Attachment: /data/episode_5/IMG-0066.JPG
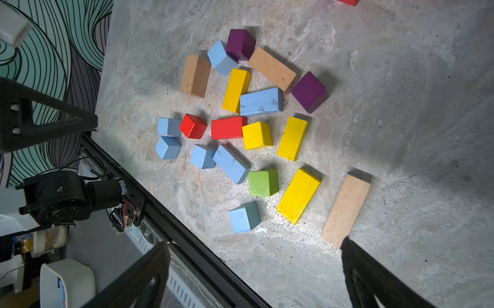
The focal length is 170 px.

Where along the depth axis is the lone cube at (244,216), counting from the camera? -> approximately 23.7 cm
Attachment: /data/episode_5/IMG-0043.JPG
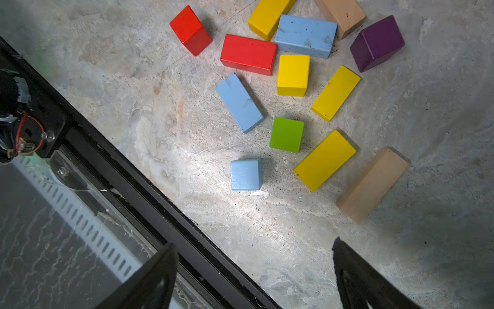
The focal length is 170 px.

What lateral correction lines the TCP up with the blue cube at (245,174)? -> left 0.7 cm
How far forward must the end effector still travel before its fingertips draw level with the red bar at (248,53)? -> approximately 16.0 cm
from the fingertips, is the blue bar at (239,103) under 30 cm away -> yes
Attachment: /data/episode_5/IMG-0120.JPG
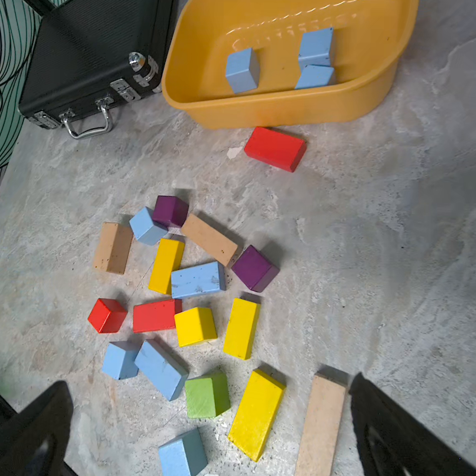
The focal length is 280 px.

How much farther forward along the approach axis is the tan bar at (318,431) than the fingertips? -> approximately 7.2 cm
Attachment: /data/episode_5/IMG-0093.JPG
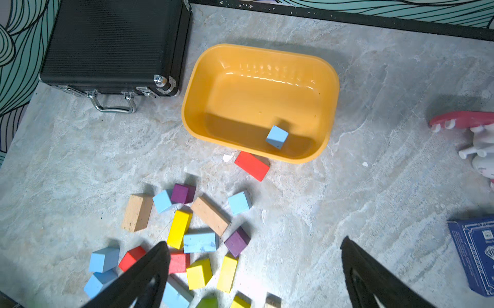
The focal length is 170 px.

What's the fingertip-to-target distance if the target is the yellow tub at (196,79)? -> approximately 30.8 cm
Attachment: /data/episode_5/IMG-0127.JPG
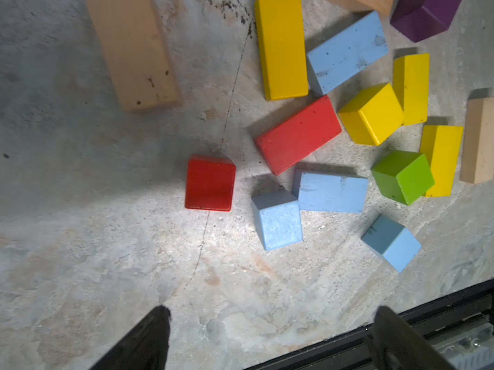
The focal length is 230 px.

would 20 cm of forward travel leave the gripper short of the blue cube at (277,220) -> no
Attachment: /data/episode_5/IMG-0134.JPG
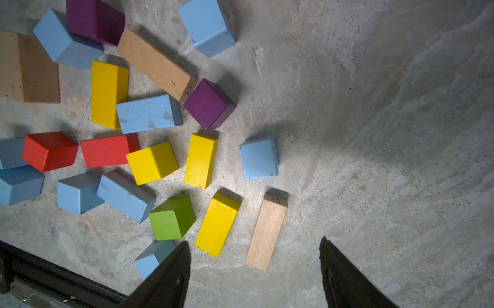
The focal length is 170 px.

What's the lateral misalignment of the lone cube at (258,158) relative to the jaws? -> right 0.6 cm
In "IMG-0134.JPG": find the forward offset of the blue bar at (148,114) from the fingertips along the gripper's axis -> approximately 10.6 cm
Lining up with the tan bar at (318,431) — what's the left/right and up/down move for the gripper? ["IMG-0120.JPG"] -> right 8.9 cm; down 13.8 cm
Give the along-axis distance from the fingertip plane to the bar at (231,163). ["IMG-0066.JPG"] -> approximately 16.7 cm
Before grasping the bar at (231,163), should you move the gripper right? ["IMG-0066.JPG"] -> no
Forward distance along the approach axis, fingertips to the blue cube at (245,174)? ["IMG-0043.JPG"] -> approximately 9.2 cm
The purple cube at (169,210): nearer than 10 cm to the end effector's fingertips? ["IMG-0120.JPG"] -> no
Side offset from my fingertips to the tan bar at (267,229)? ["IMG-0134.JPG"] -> right 1.5 cm
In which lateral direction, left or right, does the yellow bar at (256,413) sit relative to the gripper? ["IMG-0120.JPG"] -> right
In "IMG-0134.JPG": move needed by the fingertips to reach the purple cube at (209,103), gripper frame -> left 3.6 cm; up 5.6 cm; forward 8.5 cm
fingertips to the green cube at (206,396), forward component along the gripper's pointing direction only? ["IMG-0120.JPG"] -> approximately 10.5 cm
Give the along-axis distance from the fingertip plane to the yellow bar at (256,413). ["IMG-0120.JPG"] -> approximately 9.2 cm
